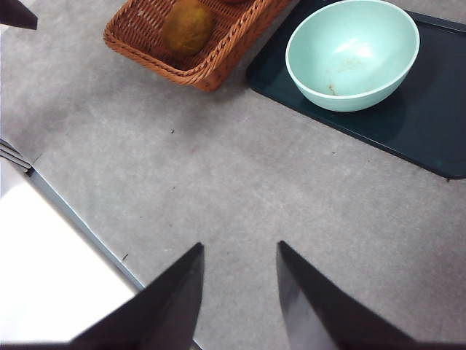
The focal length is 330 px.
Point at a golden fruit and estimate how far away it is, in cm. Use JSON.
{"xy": [187, 25], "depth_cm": 39.8}
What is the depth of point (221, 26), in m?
0.450
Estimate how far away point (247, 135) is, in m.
0.377
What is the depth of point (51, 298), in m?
0.369
